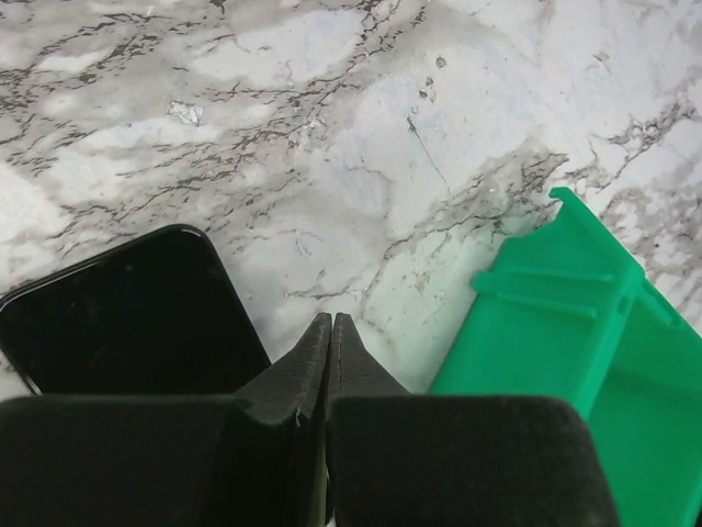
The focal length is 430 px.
Query: So how far away from us is the spot at (408, 182) in this picture?
Result: 8.0 inches from the camera.
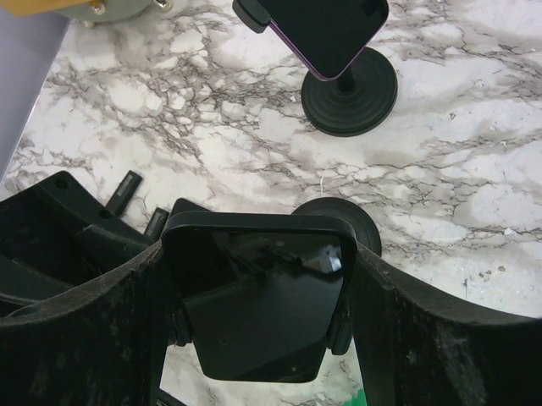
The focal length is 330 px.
Query: So how far away from us is the spot at (426, 199) in this picture?
Result: 13.9 inches from the camera.
